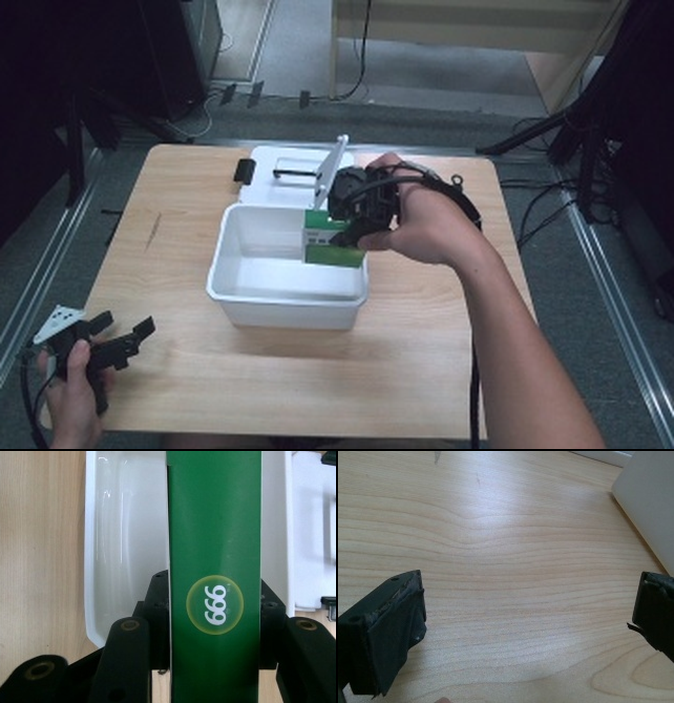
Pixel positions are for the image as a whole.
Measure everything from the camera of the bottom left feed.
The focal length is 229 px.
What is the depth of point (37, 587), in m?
0.282
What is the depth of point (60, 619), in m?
0.285
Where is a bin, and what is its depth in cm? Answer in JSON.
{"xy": [115, 556], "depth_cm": 29.6}
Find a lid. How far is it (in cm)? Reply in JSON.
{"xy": [331, 530], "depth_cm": 33.3}
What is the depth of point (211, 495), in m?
0.066
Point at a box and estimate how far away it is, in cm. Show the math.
Pixel: (214, 556)
Endpoints: (170, 577), (259, 577)
Span in the image = 259 - 170 = 89 px
Actual span ≈ 2.7 cm
Depth = focal length × actual span / span in the image = 229 × 2.7 / 89 = 6.9 cm
